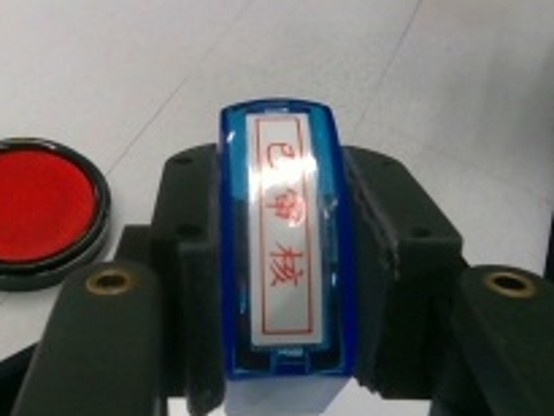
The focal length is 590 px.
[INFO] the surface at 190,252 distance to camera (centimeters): 8.4
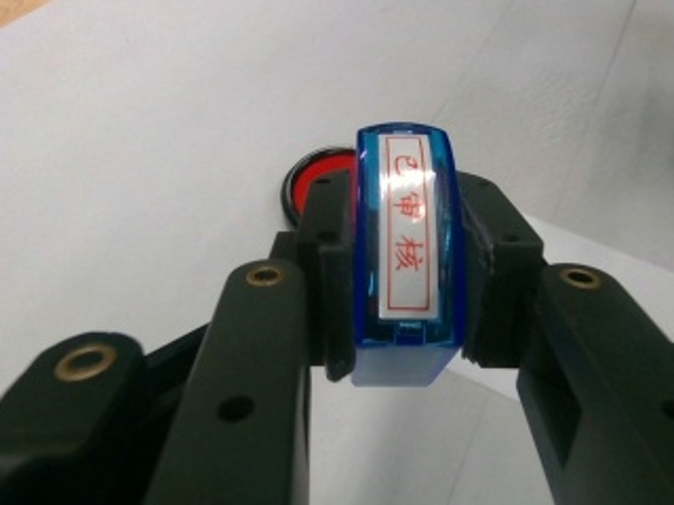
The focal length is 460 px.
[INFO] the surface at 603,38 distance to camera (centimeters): 34.9
